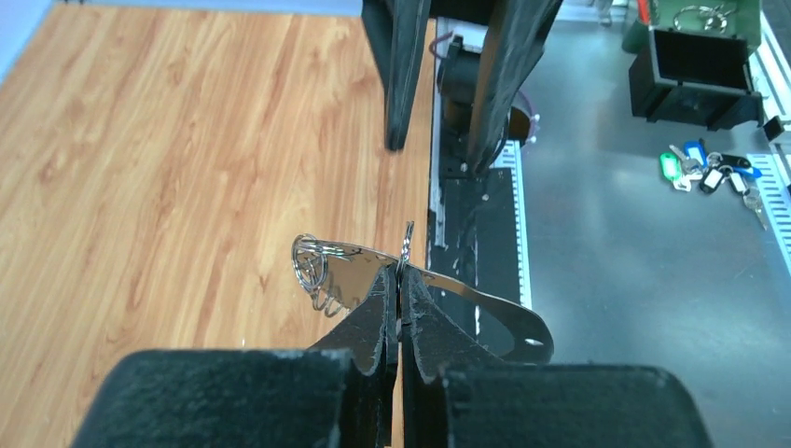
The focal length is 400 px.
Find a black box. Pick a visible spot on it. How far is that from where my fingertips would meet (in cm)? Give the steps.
Where the fingertips would meet: pixel (399, 275), depth ≈ 14.9 cm
Black box: pixel (704, 95), depth ≈ 56.2 cm
Ahead = object depth - fingertip depth = 56.2 - 14.9 = 41.3 cm
Right of the fingertips ≈ 42.7 cm
Down from the fingertips ≈ -20.4 cm
Distance = √(ahead² + right² + down²) = √(41.3² + 42.7² + (-20.4)²) = 62.8 cm
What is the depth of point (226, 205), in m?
0.557
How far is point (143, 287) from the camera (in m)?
0.506
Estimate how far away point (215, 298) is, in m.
0.500
